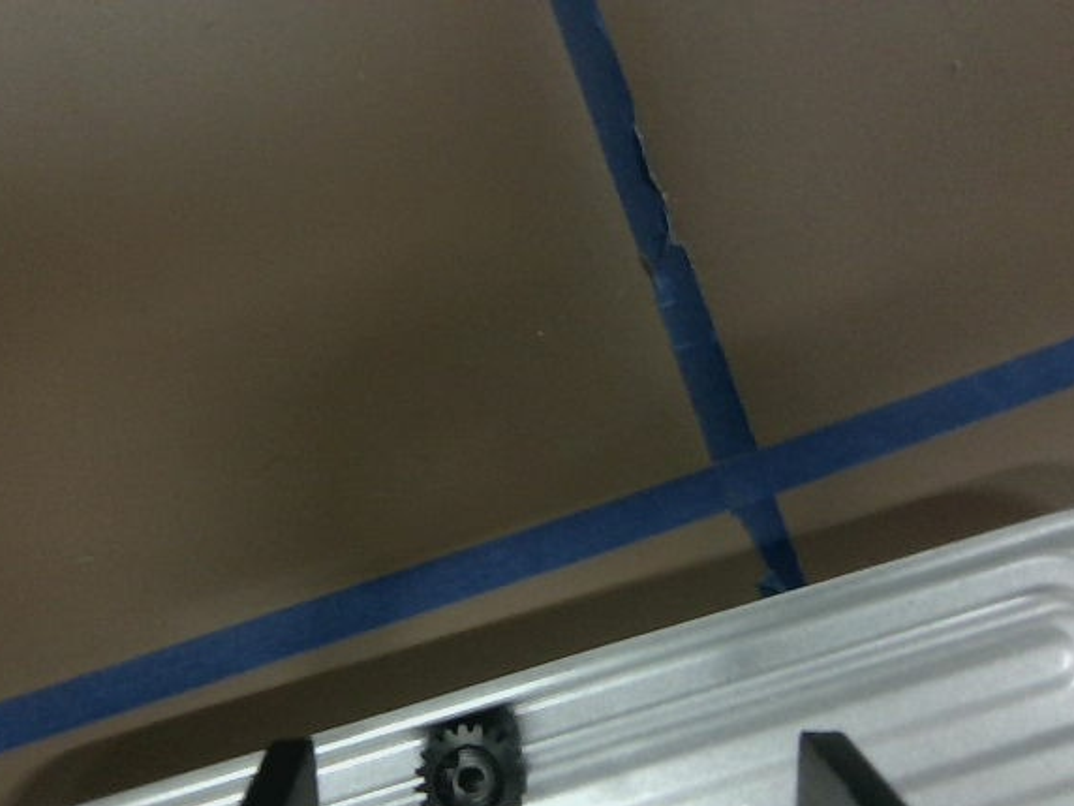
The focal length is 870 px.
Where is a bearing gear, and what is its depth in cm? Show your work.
Location: (474, 775)
Endpoints: (423, 780), (524, 780)
Span in the image = 524 - 423 = 101 px
Actual span ≈ 2.0 cm
Depth = focal length · actual span / span in the image = 870 · 2.0 / 101 = 17.2 cm
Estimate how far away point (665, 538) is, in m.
0.183
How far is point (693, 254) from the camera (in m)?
0.189
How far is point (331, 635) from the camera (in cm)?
18.2
